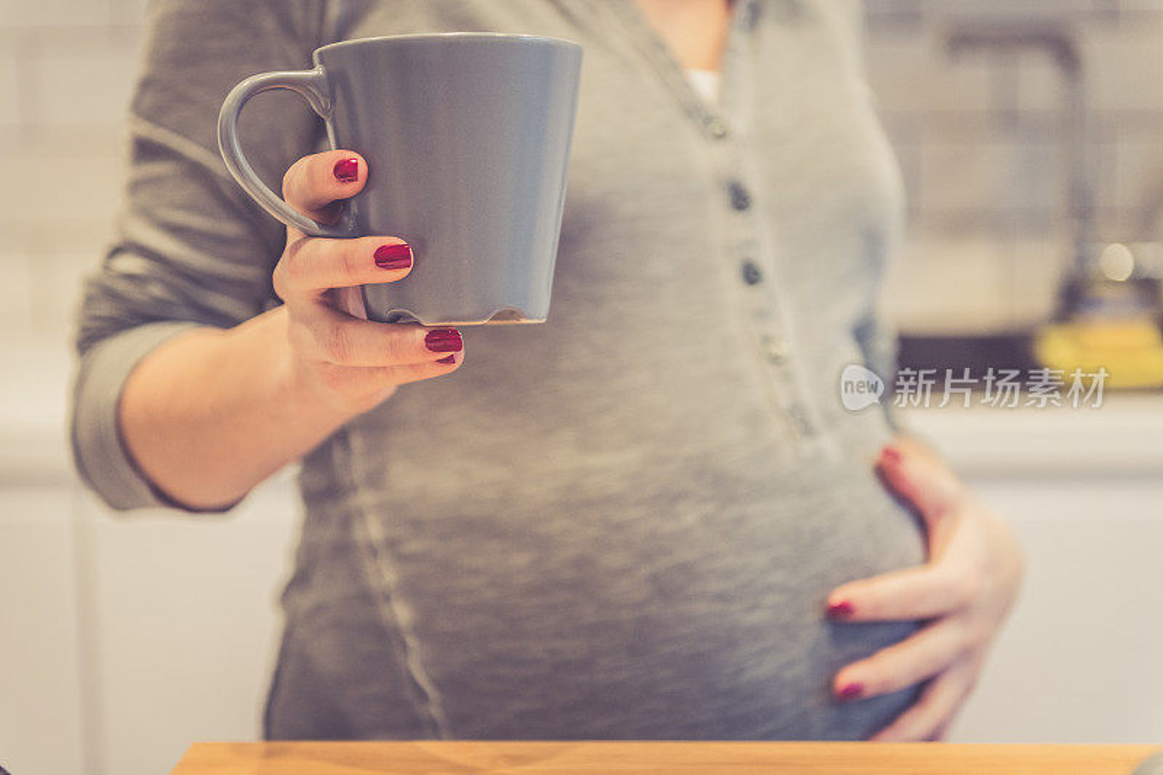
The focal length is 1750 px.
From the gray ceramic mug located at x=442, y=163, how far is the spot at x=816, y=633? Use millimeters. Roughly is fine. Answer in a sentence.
The actual distance between the gray ceramic mug located at x=442, y=163 and the spot at x=816, y=633 is close to 369 mm.
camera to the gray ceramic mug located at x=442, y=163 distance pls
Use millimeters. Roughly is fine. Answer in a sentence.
The gray ceramic mug located at x=442, y=163 lies at roughly 560 mm from the camera.
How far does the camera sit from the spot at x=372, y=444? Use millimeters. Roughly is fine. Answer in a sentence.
Along the camera's viewing axis, the spot at x=372, y=444 is 815 mm out.
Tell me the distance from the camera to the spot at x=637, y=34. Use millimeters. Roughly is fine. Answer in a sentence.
The distance from the camera to the spot at x=637, y=34 is 826 mm.
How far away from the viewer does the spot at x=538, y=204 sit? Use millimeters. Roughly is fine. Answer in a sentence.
The spot at x=538, y=204 lies at roughly 578 mm from the camera.
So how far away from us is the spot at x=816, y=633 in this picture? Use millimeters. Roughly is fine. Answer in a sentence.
As far as I can tell, the spot at x=816, y=633 is 836 mm from the camera.
